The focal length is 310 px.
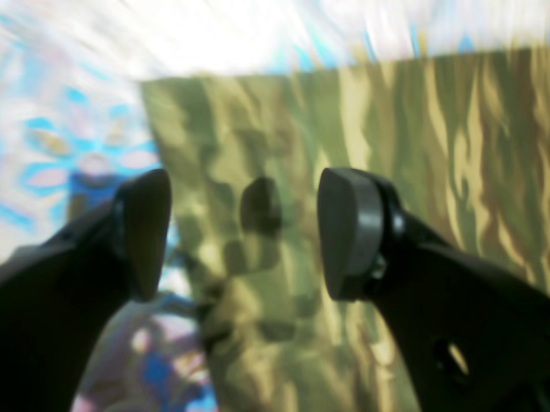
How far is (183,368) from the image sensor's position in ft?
0.524

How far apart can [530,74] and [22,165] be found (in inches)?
12.06

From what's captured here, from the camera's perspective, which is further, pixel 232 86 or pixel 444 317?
pixel 232 86

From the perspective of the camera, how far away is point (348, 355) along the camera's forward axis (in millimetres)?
188

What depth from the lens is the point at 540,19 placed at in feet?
0.717

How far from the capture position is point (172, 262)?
156 millimetres

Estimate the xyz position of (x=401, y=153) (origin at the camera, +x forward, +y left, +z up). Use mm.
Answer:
(192, -76, 31)

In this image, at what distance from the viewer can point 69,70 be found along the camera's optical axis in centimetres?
13.8

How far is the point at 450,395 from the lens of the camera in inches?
2.62

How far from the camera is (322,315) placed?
183 millimetres

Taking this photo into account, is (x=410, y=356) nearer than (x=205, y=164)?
Yes

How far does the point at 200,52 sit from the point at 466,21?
167mm

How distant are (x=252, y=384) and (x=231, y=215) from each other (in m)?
0.096

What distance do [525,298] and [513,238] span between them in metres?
0.206

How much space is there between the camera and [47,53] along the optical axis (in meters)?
0.136

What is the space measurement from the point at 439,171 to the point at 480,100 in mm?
55

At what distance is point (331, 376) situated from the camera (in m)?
0.186

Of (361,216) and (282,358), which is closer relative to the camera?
(361,216)

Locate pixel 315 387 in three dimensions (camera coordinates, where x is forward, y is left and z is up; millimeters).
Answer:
(183, -23, -107)

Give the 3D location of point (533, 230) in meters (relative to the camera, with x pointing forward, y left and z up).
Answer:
(0.228, -0.181, -0.017)

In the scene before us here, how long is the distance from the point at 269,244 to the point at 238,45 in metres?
0.106
